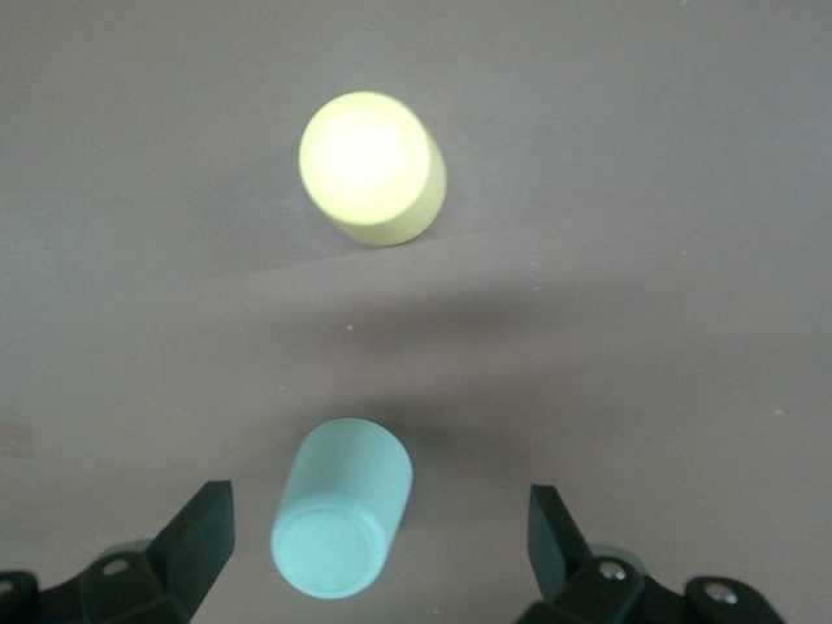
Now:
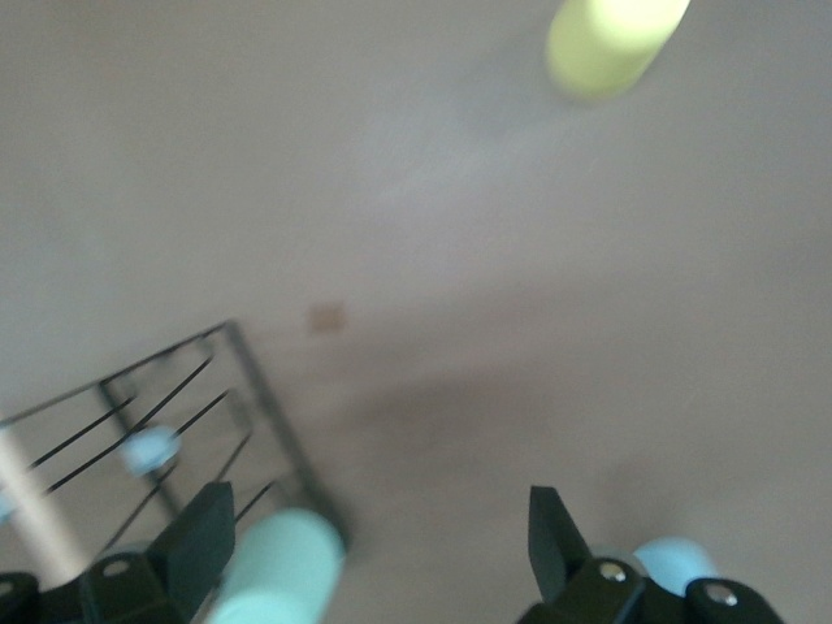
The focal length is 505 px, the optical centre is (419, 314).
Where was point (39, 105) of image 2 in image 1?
out of view
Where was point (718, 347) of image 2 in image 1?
[464, 570]
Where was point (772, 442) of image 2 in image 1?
out of view
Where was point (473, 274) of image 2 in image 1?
[188, 430]
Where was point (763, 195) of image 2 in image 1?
[539, 409]
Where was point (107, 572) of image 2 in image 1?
on the gripper
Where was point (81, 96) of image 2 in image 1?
out of view
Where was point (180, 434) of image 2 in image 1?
out of view
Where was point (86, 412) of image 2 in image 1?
out of view
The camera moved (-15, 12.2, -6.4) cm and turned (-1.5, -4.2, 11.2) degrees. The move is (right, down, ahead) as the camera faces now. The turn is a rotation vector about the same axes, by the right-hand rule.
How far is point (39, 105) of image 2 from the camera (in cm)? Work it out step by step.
Match in image 1: out of view, so can't triangulate
Depth ≈ 39.5 cm
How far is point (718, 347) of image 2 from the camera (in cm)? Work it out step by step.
Match in image 1: (464, 570)
Lens distortion: small
Corrected for the turn = (464, 570) rotated by (1.5, 4.2, -11.2) degrees = (548, 540)
Disparity in y = 540 - 347 = 193 px
Pixels from centre = 540 - 314 = 226 px
Depth = (focal length · move down - pixels from centre · move ahead) / disparity = (505 · 12.2 - 226 · (-6.4)) / 193 = (6161 - (-1446.4)) / 193 = 7607.4 / 193 = 39.4 cm
